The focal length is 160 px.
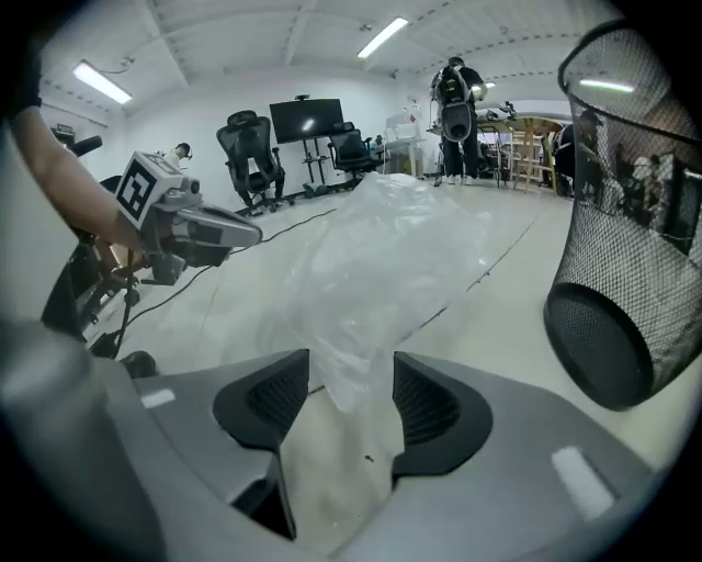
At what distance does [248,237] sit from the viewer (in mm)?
184

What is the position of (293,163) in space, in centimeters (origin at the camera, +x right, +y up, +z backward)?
(-101.6, 202.4, -255.2)

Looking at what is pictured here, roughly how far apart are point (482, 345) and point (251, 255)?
60.2 centimetres

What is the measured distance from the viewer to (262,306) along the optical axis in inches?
10.59

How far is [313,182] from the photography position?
2646mm

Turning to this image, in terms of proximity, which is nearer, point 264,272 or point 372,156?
point 264,272

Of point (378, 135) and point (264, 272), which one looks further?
point (378, 135)

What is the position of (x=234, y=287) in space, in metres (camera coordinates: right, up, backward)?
(-0.271, -0.027, -0.341)

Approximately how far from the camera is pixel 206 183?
210.1cm

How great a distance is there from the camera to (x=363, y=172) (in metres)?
3.11

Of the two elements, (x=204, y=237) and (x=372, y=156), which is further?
(x=372, y=156)

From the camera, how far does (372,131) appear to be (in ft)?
9.61

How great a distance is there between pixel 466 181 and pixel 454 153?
371mm

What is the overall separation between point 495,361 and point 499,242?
321 mm

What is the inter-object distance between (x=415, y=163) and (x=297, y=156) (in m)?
2.15

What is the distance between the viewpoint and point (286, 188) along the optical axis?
8.952 ft

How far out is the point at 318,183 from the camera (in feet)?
8.48

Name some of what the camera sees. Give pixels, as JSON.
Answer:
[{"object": "clear bag film", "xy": [384, 254]}]
